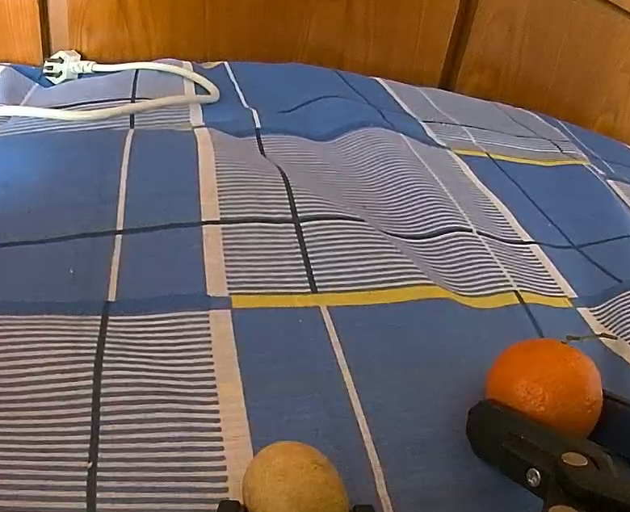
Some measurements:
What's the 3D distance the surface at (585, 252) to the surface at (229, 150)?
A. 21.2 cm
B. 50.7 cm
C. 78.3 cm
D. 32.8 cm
A.
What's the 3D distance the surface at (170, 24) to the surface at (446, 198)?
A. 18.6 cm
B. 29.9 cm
B.
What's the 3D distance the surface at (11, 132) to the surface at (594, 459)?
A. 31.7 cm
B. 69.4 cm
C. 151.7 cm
A.
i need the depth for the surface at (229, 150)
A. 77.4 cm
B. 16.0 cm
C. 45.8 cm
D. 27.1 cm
D.
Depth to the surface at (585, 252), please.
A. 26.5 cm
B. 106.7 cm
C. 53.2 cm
A.
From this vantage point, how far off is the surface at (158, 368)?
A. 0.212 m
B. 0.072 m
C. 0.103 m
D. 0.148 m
D.
